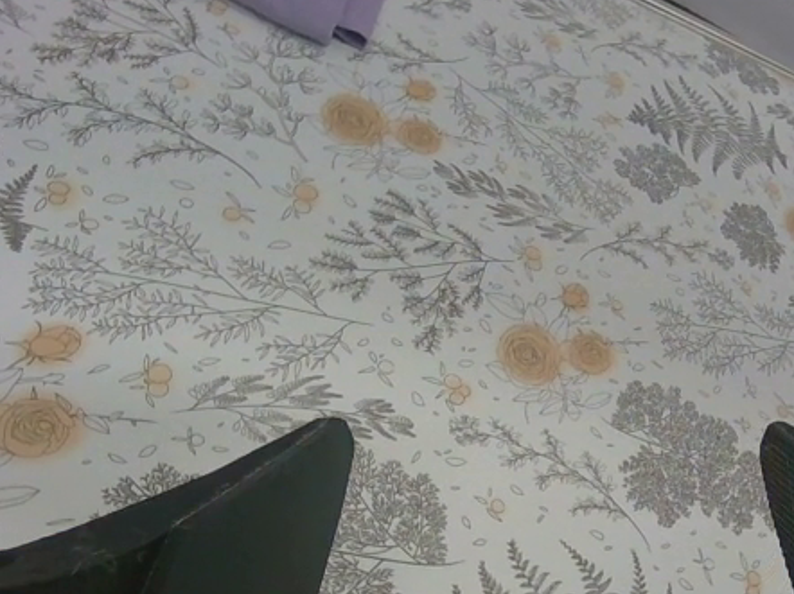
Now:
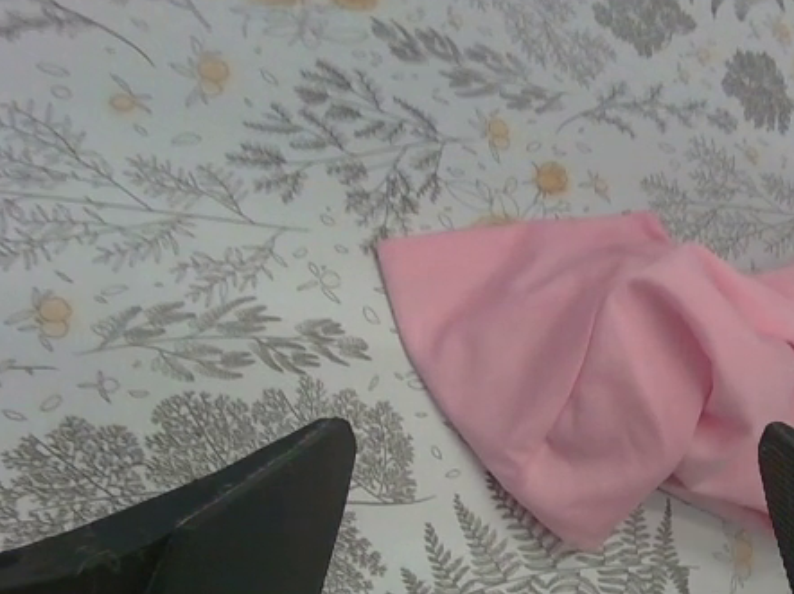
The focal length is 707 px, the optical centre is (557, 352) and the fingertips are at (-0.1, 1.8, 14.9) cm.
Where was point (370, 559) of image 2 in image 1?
out of view
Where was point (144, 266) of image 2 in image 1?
[235, 344]
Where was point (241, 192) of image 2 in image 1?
[319, 290]
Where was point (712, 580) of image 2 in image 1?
out of view
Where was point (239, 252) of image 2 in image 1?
[313, 338]
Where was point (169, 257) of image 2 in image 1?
[256, 338]
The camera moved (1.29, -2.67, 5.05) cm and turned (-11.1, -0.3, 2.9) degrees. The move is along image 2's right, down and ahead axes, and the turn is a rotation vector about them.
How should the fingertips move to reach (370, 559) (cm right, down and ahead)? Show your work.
Match in image 1: out of view, so can't triangulate
Depth ≈ 29.5 cm
Right of the camera = (x − centre x) × depth ÷ focal length = (370 − 557) × 29.5 ÷ 707 = -7.8 cm
Down from the camera = (y − centre y) × depth ÷ focal length = (559 − 352) × 29.5 ÷ 707 = 8.6 cm
Offset = (right, down, depth) − fingertips = (-7.8, 8.6, 29.5) − (-0.1, 1.8, 14.9) = (-7.7, 6.8, 14.6) cm
Between the fingers? no
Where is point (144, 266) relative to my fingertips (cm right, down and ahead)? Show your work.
Match in image 1: (235, 344)
Lens distortion: small
Corrected for the turn = (235, 344) rotated by (11.1, 0.3, -2.9) degrees = (230, 222)
Shift in x = 230 − 144 = 86 px
Pixels from centre = 230 − 557 = -327 px
Depth = (focal length × move right − pixels from centre × move ahead) ÷ shift = (707 × 1.29 − (-327) × 5.05) ÷ 86 = (912.03 − (-1651.35)) ÷ 86 = 2563.38 ÷ 86 = 29.8 cm
Right of the camera ≈ -17.6 cm
Down from the camera ≈ -3.7 cm
Offset = (right, down, depth) − fingertips = (-17.6, -3.7, 29.8) − (-0.1, 1.8, 14.9) = (-17.5, -5.5, 14.9) cm
Between the fingers? no
